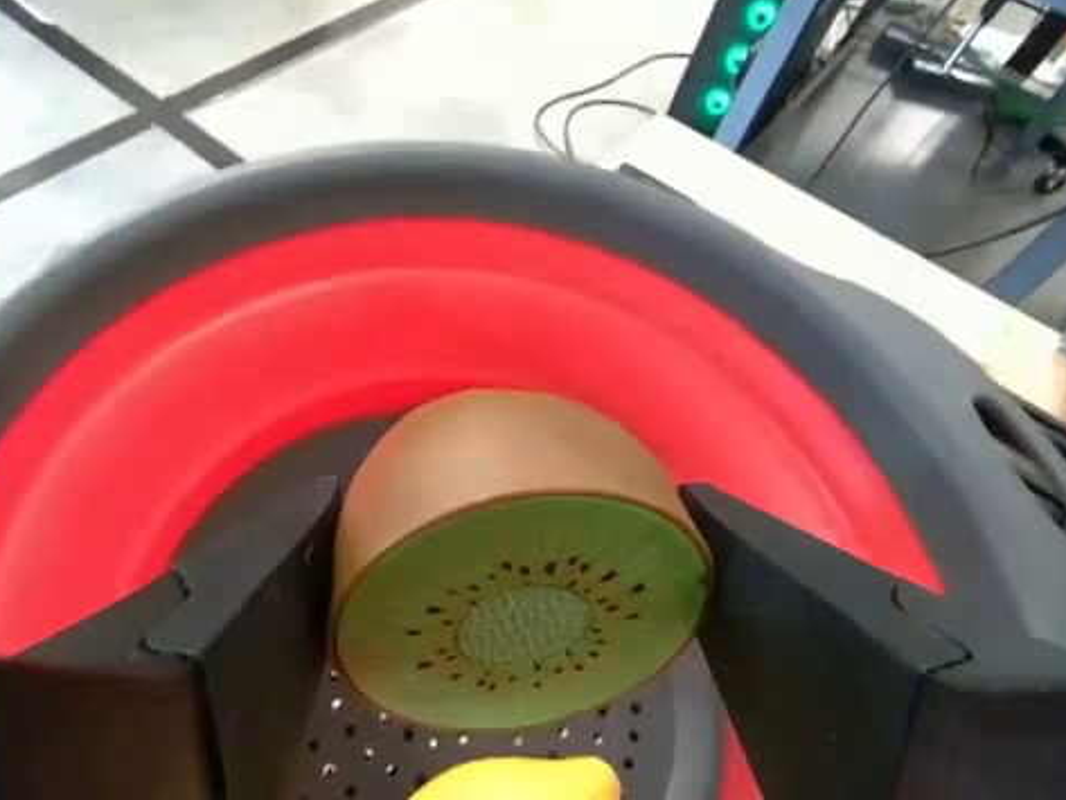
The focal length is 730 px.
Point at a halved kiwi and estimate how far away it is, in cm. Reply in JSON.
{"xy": [521, 571], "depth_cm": 8.3}
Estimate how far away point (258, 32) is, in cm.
205.1
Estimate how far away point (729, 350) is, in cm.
17.3
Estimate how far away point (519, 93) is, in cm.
207.0
